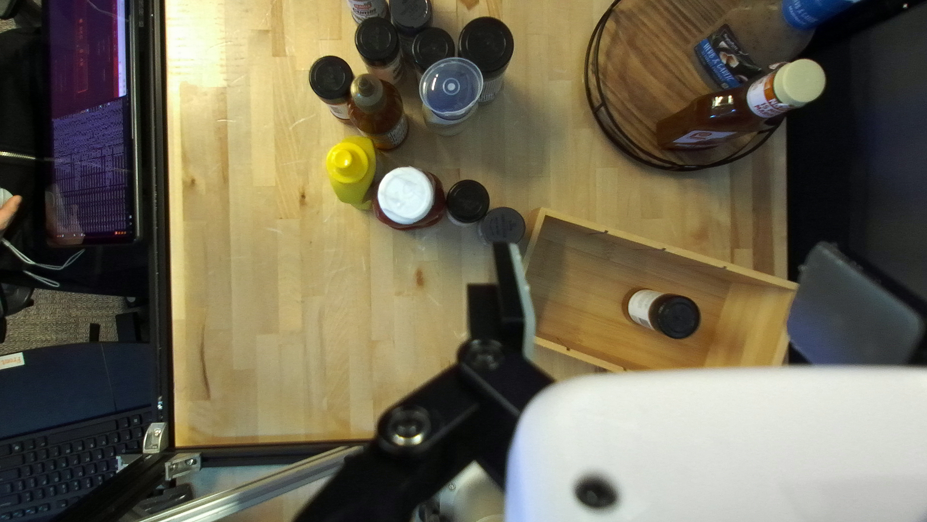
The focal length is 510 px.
if the fingers only open to 20 mm, is the yellow mustard bottle too wide for them? (yes/no) Answer: Yes
Destination is the laptop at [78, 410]. Moving the yellow mustard bottle there: closer to the camera or farther from the camera? Answer: farther
If the robot picked up the yellow mustard bottle, which way would it have to carry it in the image to reach the laptop, down or up? Answer: down
To place the laptop at the yellow mustard bottle, which direction across the image would it travel, left or right? Answer: right
